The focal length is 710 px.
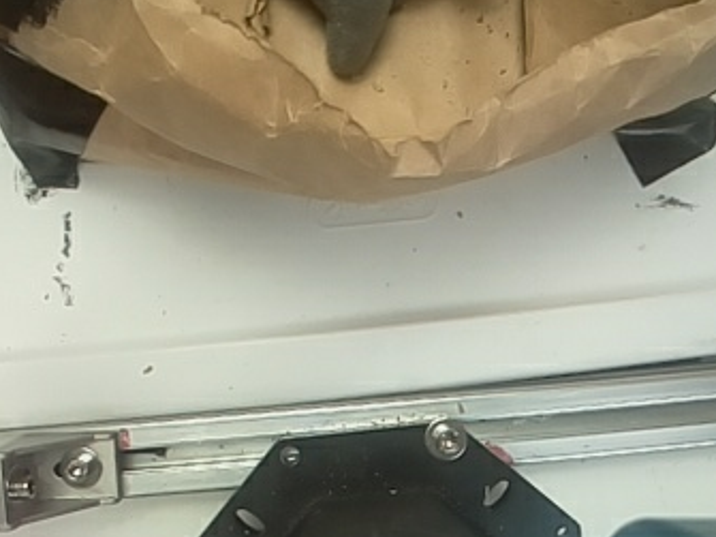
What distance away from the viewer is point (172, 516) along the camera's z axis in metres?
0.260

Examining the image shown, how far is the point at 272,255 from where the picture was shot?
0.908ft

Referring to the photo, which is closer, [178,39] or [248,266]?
[178,39]

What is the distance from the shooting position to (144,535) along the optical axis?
25.8cm

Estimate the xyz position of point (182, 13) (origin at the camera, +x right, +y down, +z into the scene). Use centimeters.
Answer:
(-3.8, -5.5, 15.4)

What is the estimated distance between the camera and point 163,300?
0.891 ft

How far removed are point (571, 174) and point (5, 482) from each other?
0.815 feet

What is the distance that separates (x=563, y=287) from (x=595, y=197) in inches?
1.52

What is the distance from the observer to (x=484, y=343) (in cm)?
27.8

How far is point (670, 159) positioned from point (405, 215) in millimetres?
104

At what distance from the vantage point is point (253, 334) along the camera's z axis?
27.2cm

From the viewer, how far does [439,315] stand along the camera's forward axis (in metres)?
0.278

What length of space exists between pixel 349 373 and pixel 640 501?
0.125 m

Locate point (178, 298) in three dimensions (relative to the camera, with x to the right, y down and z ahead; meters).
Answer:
(-0.070, 0.011, 0.272)

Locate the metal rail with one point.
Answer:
(509, 437)

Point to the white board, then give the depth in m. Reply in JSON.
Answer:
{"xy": [360, 298], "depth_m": 0.277}

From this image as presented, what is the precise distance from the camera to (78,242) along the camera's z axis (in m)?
0.272
